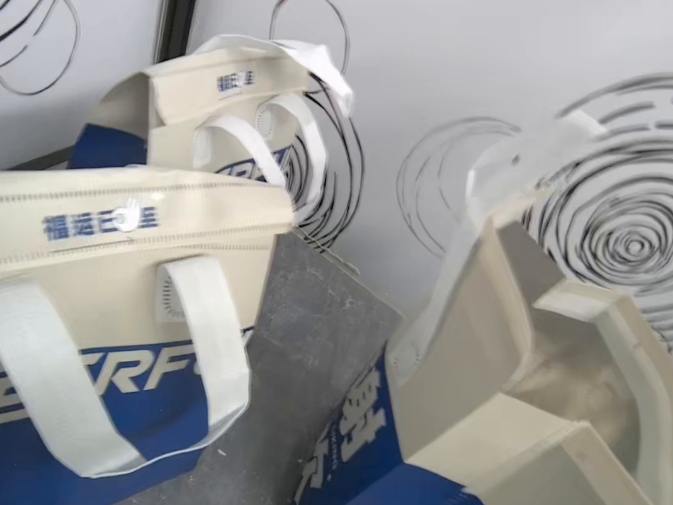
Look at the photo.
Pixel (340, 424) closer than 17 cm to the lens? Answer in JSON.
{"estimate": false}
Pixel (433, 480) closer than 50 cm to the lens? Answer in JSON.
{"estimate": true}
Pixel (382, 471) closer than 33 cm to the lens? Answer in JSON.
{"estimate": true}
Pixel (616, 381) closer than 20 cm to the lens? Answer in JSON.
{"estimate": false}
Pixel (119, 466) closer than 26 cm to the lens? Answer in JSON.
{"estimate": true}
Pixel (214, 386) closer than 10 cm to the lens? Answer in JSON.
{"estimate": false}
